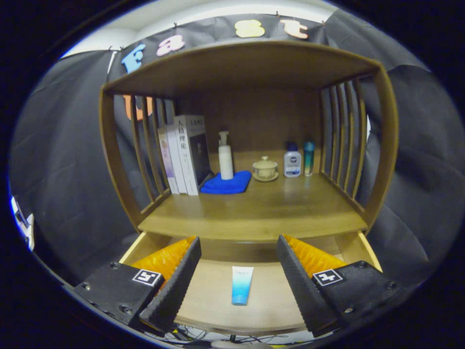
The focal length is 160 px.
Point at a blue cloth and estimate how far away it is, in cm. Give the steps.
Position in the image: (227, 183)
Endpoints: (202, 185), (249, 181)
Span in the image = sqrt((249 - 202)^2 + (185 - 181)^2) = 47 px
Actual span ≈ 14.8 cm
Distance from the camera = focal length * actual span / span in the image = 160 * 14.8 / 47 = 50.4 cm
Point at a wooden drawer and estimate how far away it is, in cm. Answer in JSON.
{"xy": [353, 244], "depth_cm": 24.3}
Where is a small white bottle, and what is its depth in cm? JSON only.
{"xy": [291, 162], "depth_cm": 51.2}
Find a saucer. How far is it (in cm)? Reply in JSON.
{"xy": [268, 180], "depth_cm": 50.6}
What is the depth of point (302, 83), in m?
0.35
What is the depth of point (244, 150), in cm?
54.5
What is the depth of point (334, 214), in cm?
29.9
